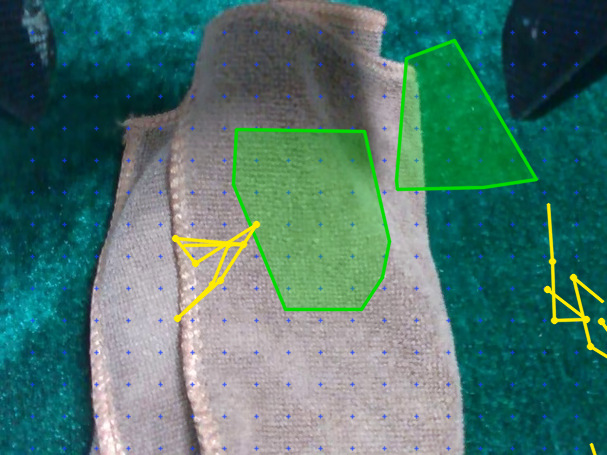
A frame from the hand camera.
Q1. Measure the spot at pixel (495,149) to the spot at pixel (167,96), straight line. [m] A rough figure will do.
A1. 0.11

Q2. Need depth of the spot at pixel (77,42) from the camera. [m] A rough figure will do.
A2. 0.20

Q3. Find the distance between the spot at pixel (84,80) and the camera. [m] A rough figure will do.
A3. 0.20

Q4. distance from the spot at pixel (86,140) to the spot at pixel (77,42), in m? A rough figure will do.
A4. 0.04

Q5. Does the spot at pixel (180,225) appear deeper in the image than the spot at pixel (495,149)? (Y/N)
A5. N

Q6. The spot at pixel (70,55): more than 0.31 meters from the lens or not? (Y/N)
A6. N

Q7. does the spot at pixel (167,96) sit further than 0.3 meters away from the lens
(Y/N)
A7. N

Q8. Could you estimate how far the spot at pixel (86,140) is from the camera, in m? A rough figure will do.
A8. 0.19

